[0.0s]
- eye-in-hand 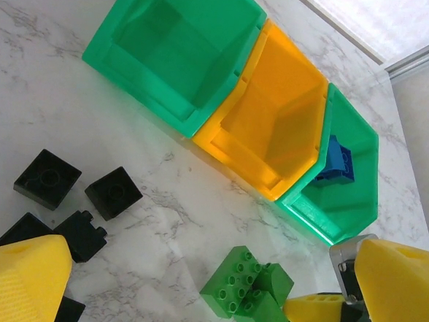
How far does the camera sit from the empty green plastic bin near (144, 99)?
10.3 inches.
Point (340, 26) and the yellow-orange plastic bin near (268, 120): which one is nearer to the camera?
The yellow-orange plastic bin near (268, 120).
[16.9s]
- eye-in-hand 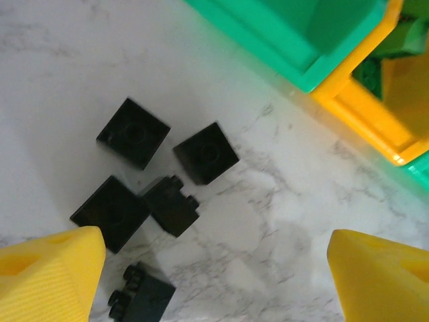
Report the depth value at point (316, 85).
7.9 inches.
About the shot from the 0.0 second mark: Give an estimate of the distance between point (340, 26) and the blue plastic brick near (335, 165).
19.4 inches.
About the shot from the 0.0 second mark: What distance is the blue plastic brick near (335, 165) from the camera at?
13.9 inches.
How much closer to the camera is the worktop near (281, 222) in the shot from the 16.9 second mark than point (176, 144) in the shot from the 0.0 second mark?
3.4 inches.
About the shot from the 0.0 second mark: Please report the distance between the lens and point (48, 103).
9.4 inches.
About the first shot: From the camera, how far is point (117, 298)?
8.9 inches.
